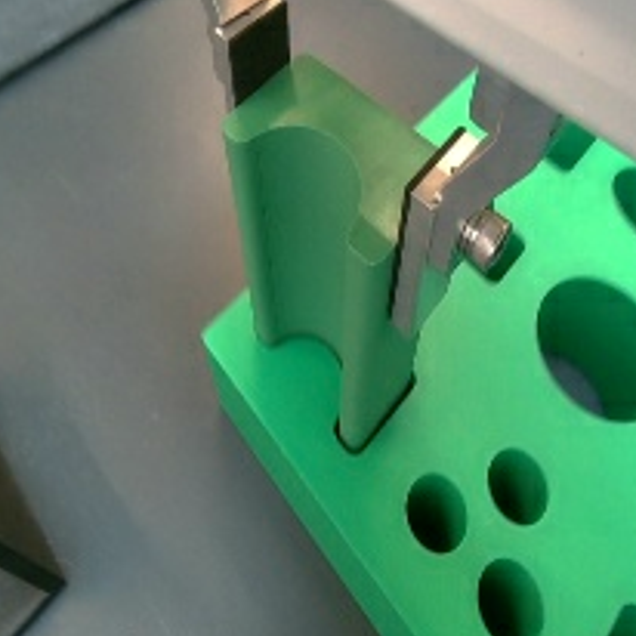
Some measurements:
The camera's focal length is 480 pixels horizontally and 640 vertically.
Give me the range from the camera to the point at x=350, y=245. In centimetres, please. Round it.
I'd estimate 12 centimetres.

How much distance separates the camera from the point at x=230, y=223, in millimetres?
Looks like 295 millimetres.

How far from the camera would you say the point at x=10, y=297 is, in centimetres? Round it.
I'd estimate 27 centimetres.

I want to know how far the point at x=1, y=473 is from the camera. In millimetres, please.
The point at x=1, y=473 sits about 214 millimetres away.

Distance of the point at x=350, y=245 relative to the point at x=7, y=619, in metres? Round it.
~0.19 metres

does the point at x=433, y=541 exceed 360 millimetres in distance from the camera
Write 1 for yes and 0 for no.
0

